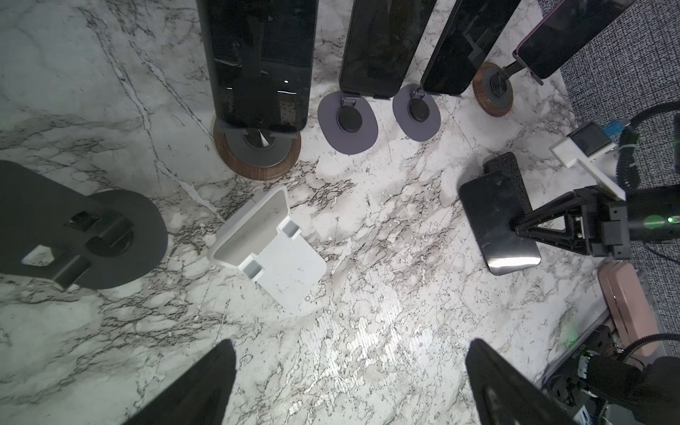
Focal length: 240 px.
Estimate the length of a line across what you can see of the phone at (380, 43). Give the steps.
Actual size ≈ 7.0 cm
Edge pixels: (347, 37), (415, 51)
Size in pixels = √((415 - 347)² + (51 - 37)²) = 69 px
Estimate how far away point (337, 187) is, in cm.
30.5
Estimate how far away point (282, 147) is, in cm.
27.6
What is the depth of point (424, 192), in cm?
35.2
